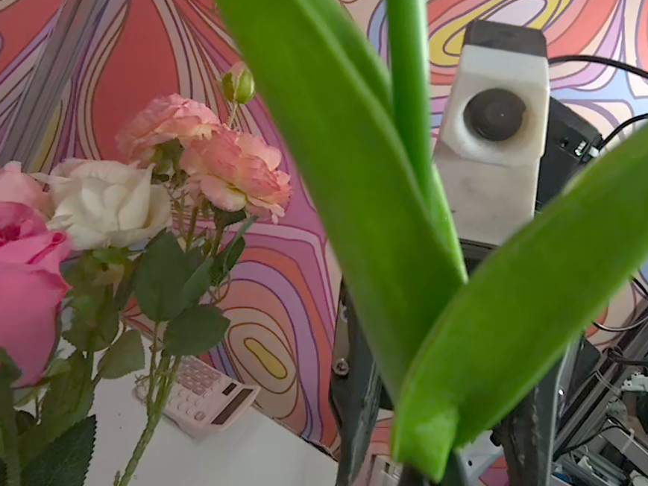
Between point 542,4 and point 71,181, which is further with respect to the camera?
point 542,4

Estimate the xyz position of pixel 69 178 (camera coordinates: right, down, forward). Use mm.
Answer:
(-134, -35, 309)

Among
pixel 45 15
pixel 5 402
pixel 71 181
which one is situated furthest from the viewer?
pixel 45 15

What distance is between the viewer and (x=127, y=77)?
884 millimetres

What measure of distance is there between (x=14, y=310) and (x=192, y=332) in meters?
0.156

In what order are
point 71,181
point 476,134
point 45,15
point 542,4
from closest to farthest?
point 476,134 < point 71,181 < point 542,4 < point 45,15

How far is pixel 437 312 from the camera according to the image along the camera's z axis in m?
0.088

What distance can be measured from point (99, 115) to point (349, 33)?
0.925 meters

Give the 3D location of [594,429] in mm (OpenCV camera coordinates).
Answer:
(460, 296, 797)

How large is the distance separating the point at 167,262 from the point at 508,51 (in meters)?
0.261

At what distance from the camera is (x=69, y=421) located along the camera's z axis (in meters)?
0.348

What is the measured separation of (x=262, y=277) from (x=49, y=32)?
485 millimetres

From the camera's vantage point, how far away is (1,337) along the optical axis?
208mm

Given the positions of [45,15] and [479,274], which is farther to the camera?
[45,15]

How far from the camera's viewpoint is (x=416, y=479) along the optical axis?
3.36 inches

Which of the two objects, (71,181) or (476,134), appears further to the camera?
(71,181)

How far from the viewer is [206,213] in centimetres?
38.1

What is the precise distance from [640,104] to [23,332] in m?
0.776

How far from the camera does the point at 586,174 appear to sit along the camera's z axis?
0.071m

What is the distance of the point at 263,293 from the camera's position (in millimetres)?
915

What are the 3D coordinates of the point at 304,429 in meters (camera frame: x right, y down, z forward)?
(-0.021, 0.312, 0.967)

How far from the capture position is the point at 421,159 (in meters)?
0.084

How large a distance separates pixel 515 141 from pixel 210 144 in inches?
9.60
